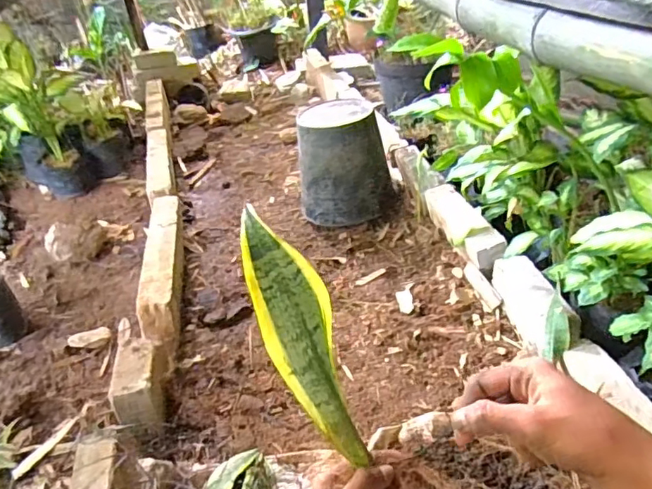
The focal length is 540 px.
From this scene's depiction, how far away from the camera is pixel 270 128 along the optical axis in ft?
8.26

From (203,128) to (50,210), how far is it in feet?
2.58

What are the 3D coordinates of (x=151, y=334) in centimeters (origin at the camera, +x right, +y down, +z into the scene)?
(-40.1, 20.8, 125.4)

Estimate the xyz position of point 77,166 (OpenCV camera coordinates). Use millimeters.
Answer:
(-1001, -313, 2231)

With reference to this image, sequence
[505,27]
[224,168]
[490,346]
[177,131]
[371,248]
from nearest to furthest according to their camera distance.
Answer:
[505,27] → [490,346] → [371,248] → [224,168] → [177,131]

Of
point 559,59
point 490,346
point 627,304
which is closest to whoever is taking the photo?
point 559,59

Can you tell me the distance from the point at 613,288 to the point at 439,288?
0.46m

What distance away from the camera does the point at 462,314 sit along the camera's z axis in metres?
1.28

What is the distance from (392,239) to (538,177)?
0.50 metres

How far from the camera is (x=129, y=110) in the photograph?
106.76 inches

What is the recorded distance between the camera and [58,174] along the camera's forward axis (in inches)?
87.49

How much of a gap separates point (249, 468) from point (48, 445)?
0.46 m

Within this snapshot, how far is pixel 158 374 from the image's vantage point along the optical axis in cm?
111.2

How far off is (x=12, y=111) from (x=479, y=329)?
1.69 m

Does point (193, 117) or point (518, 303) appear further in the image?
point (193, 117)

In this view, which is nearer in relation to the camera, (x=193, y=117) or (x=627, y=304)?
(x=627, y=304)

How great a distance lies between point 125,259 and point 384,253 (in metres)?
0.82

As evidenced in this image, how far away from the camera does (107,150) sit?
2142mm

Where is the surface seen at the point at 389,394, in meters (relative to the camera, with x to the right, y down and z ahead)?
(0.136, 0.321, 1.144)

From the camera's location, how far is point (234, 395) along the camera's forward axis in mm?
1187

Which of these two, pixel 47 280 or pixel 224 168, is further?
pixel 224 168

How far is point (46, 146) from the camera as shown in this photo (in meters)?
2.10

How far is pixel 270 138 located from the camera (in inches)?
95.45
